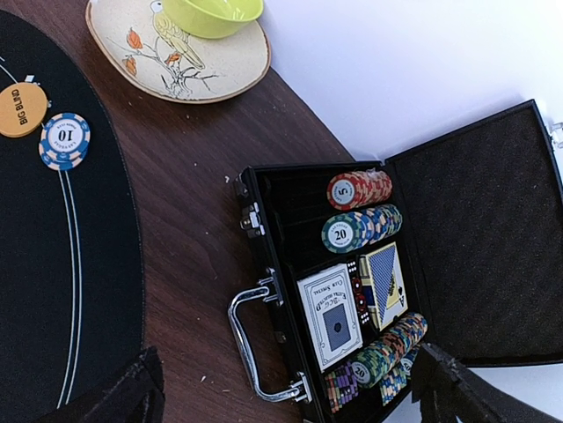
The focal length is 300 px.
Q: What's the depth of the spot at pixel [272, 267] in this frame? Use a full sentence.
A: The range from the camera to the spot at pixel [272, 267] is 23.7cm.
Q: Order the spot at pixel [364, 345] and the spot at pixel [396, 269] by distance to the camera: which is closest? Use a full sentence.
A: Checking the spot at pixel [364, 345] against the spot at pixel [396, 269], the one with less depth is the spot at pixel [364, 345].
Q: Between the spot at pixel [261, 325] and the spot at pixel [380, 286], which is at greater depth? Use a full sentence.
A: Given the spot at pixel [261, 325] and the spot at pixel [380, 286], the farther one from the lens is the spot at pixel [380, 286].
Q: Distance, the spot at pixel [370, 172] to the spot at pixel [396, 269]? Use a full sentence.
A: The spot at pixel [396, 269] lies at a distance from the spot at pixel [370, 172] of about 12.1cm.
